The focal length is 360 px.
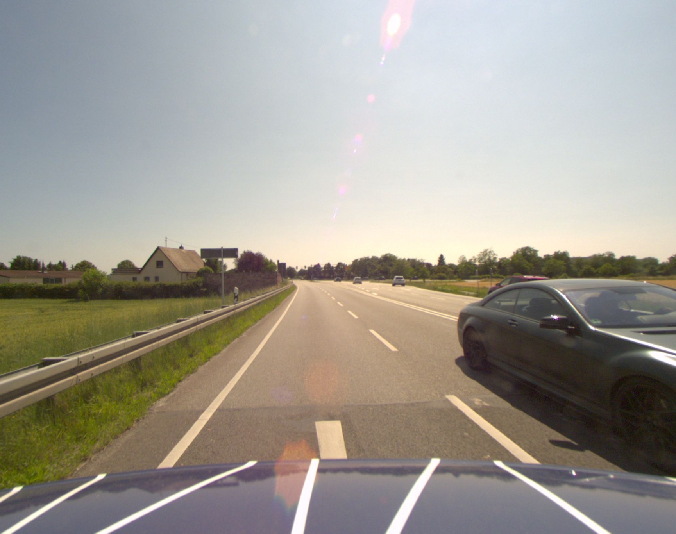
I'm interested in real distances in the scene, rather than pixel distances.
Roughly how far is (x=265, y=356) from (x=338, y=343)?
6.89 feet

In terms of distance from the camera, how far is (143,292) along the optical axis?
41.5 m

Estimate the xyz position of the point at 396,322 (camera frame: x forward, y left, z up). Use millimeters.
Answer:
(12739, -2017, -1989)

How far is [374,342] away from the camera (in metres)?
9.06

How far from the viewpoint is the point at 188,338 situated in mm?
7031

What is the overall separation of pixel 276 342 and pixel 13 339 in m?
11.2

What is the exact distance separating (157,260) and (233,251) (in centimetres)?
5288

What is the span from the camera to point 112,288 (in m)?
43.4

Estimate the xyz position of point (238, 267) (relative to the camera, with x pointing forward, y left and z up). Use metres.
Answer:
(63.12, 18.10, -0.16)

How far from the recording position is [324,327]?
11.9 m

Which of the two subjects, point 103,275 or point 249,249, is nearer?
point 103,275

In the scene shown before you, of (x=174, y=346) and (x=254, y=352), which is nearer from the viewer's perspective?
(x=174, y=346)

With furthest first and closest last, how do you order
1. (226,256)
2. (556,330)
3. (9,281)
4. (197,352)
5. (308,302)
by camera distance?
(9,281), (308,302), (226,256), (197,352), (556,330)

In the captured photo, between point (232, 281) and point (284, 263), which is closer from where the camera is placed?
point (232, 281)

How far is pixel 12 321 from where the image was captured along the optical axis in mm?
20958

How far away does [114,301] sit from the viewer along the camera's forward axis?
130 feet

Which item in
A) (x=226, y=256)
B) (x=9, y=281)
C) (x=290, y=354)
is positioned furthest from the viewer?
(x=9, y=281)

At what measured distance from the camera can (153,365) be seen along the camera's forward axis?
549 centimetres

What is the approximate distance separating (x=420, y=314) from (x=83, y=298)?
146 feet

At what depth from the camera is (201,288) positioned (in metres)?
40.2

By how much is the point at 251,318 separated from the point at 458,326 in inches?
368

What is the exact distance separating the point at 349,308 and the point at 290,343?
395 inches

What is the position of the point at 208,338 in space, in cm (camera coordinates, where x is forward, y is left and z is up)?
(831, 315, -171)
